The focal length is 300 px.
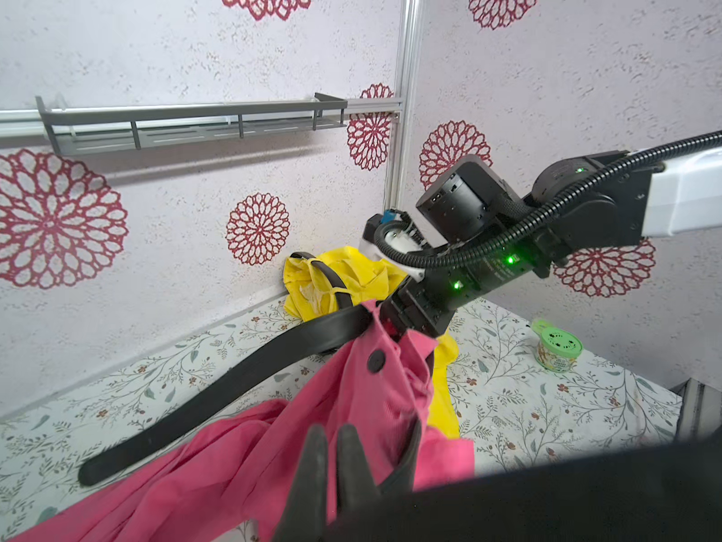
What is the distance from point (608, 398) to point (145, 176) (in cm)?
89.0

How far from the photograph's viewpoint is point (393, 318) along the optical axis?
320 millimetres

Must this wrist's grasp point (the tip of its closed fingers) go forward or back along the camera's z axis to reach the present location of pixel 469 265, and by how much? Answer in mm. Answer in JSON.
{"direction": "forward", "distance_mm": 204}

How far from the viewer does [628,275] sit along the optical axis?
0.643 m

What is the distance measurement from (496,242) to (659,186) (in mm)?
108

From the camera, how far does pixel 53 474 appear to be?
15.50 inches

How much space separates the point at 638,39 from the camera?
1.682 feet

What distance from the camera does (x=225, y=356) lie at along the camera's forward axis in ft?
1.930

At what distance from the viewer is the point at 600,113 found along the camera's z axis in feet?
1.875

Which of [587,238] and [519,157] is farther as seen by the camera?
[519,157]

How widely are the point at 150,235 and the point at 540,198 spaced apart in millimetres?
608

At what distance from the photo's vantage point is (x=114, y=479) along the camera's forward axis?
38.5 centimetres

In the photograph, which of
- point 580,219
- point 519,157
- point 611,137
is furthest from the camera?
point 519,157

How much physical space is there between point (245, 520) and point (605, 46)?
0.862 m

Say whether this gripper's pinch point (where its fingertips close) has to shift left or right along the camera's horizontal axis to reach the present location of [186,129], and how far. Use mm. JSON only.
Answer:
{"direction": "left", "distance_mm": 248}

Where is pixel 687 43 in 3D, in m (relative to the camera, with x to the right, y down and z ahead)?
(0.476, -0.311, 0.483)

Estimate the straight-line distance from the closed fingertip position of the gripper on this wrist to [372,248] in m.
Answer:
0.284

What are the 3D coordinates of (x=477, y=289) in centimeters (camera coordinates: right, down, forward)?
(11.1, 1.7, 30.5)

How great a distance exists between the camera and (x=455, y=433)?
1.536 feet

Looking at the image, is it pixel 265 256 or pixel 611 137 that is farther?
pixel 265 256

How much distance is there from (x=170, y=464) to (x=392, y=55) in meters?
0.907

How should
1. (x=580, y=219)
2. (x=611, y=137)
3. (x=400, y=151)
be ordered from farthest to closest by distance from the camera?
1. (x=400, y=151)
2. (x=611, y=137)
3. (x=580, y=219)

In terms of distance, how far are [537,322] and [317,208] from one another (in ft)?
1.897

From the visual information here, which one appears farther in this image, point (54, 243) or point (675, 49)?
point (675, 49)

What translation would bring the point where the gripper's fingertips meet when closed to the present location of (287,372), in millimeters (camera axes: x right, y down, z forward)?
(-134, 129, 470)

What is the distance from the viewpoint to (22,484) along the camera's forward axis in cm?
38.0

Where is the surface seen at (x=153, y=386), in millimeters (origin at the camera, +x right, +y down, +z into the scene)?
(-375, 196, 520)
